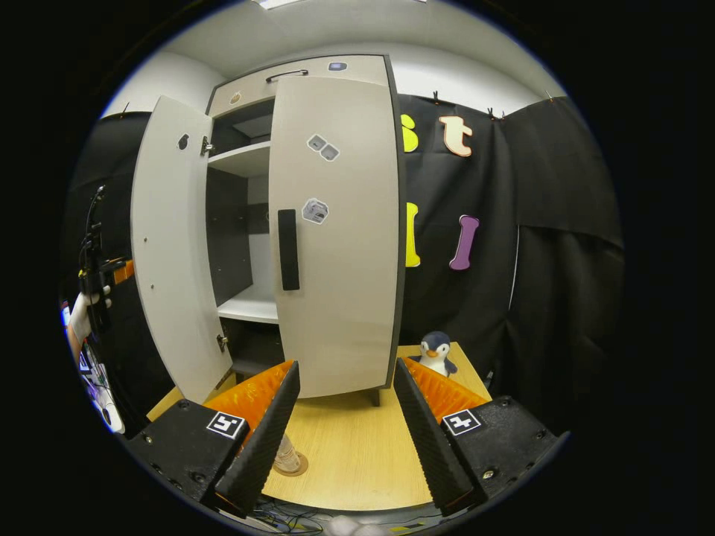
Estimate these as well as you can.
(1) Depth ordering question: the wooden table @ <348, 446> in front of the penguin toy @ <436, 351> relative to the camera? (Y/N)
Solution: Y
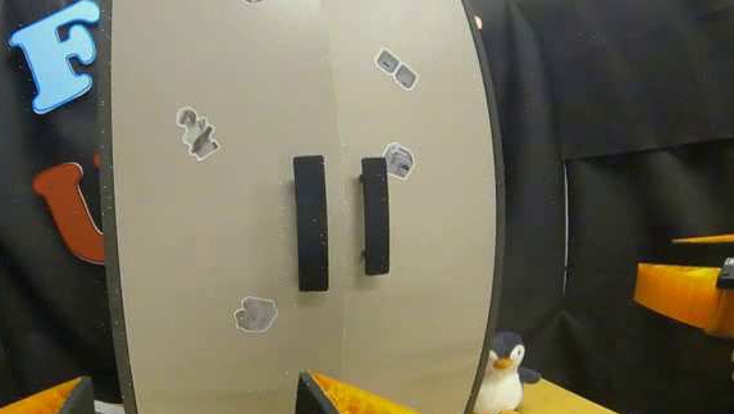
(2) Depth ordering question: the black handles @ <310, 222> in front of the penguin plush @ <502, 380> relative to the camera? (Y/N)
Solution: Y
